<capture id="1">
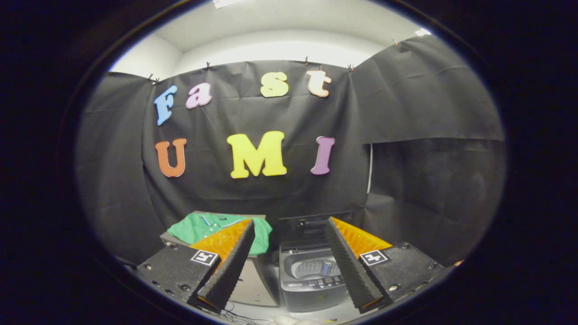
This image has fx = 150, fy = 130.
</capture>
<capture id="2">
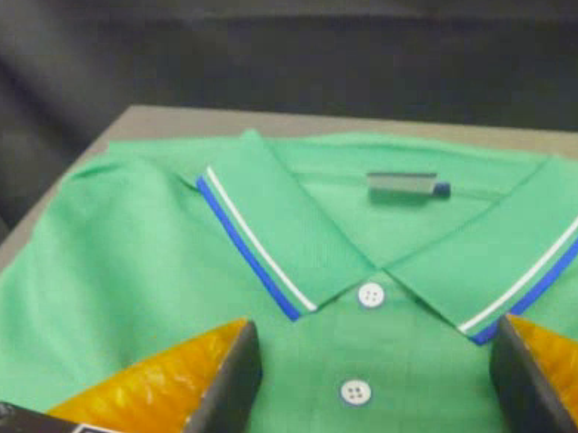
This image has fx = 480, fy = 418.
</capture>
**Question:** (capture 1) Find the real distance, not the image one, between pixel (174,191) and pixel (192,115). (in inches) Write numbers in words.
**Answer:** Twenty-five inches.

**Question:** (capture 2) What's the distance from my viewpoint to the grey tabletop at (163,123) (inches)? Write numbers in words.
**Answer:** Twelve inches.

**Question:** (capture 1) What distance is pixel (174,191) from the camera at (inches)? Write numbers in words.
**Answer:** Thirty-two inches.

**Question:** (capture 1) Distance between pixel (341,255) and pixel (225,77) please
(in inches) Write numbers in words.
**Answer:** Forty-six inches.

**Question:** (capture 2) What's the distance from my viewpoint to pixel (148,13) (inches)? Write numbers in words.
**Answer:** Twenty-two inches.

